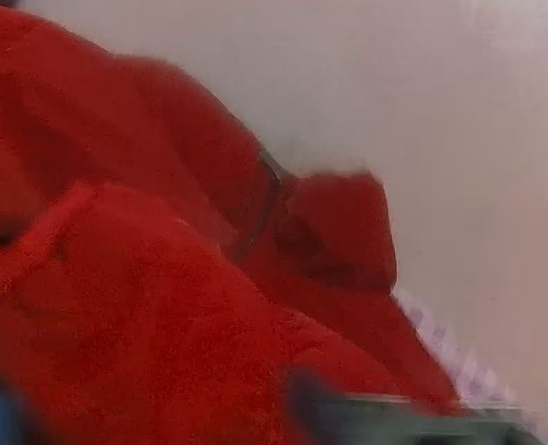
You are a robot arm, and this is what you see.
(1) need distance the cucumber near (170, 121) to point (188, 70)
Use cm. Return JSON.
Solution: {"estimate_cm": null}
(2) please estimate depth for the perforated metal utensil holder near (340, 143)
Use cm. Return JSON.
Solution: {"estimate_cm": null}
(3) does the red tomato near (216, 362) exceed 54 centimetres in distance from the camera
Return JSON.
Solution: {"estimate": null}
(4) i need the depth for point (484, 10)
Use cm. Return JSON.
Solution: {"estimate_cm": 33}
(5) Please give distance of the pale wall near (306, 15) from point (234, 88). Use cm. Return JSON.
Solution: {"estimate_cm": 8}
